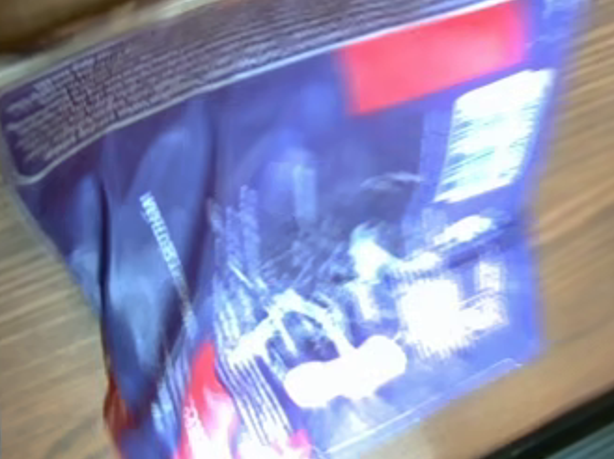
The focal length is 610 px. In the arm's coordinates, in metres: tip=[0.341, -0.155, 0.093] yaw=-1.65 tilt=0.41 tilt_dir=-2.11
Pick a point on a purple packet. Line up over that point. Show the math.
Purple packet: at (273, 140)
Spot straight below the gripper: (225, 244)
Offset right in the image ≈ 0.012 m
Offset up in the image ≈ 0.023 m
Image right, in the arm's axes = (cos(yaw), sin(yaw)) = (cos(-1.65), sin(-1.65)) = (-0.079, -0.997)
Image up, in the arm's axes = (-sin(yaw), cos(yaw)) = (0.997, -0.079)
Move = offset right × image right + offset up × image up = 0.012 × (-0.079, -0.997) + 0.023 × (0.997, -0.079) = (0.022, -0.014) m
New position = tip + move = (0.341, -0.155) + (0.022, -0.014) = (0.363, -0.169) m
Length of the move = √(0.022² + (-0.014)²) = 0.026 m
Already lined up (within 0.02 m)? 0.026 ≥ 0.02, so no
